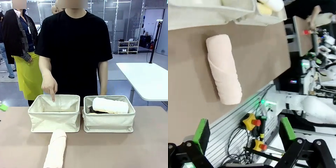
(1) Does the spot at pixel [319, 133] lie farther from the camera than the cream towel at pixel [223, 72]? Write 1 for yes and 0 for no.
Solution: 1
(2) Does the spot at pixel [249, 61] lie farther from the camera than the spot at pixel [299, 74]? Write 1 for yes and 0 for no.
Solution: 0
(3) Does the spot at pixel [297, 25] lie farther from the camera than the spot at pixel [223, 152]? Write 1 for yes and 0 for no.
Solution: 1
